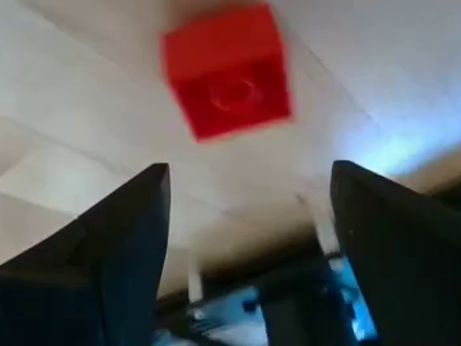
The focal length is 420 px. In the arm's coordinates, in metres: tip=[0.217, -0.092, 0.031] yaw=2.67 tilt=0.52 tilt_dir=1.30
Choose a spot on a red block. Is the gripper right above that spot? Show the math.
Red block: at (225, 66)
Where the gripper would land: (232, 112)
Gap right in the picture ≈ -0.003 m
Gap up in the picture ≈ 0.019 m
Picture right, in the arm's axes = (cos(yaw), sin(yaw)) = (cos(2.67), sin(2.67)) = (-0.891, 0.454)
Picture up, in the arm's axes = (-sin(yaw), cos(yaw)) = (-0.454, -0.891)
Move = gap right * picture right + gap up * picture up = -0.003 * (-0.891, 0.454) + 0.019 * (-0.454, -0.891) = (-0.006, -0.018) m
New position = tip + move = (0.217, -0.092) + (-0.006, -0.018) = (0.211, -0.110) m
Distance to move = sqrt((-0.006)^2 + (-0.018)^2) = 0.019 m
Lined up (within 0.02 m)? 0.019 < 0.02, so yes
